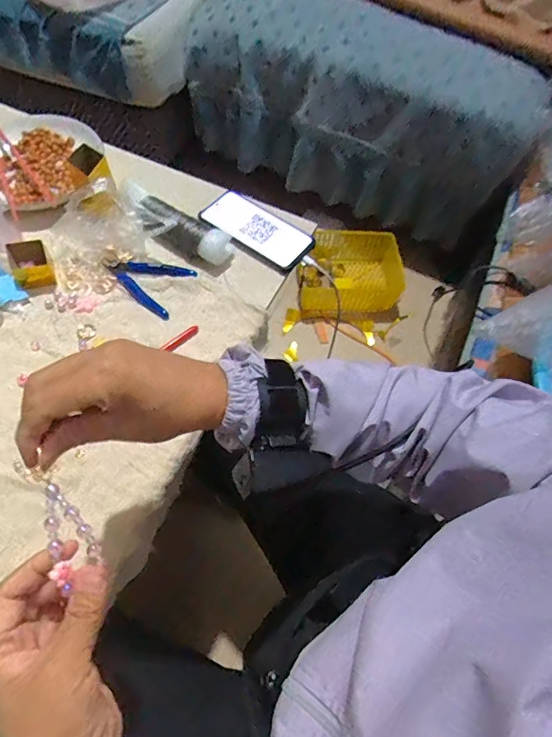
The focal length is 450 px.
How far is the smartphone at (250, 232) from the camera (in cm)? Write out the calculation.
Edge pixels: (214, 201), (303, 258)
Actual size across the line of sight: about 14.9 cm
Size in pixels = sqrt((303 - 214)^2 + (258 - 201)^2) = 106 px
Depth = focal length * actual size / size in pixels = 450 * 14.9 / 106 = 63.3 cm
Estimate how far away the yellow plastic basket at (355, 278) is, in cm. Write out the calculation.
Edge pixels: (298, 274), (404, 274)
Actual size across the line of sight: about 28.9 cm
Size in pixels = 404 - 298 = 106 px
Depth = focal length * actual size / size in pixels = 450 * 28.9 / 106 = 122.7 cm
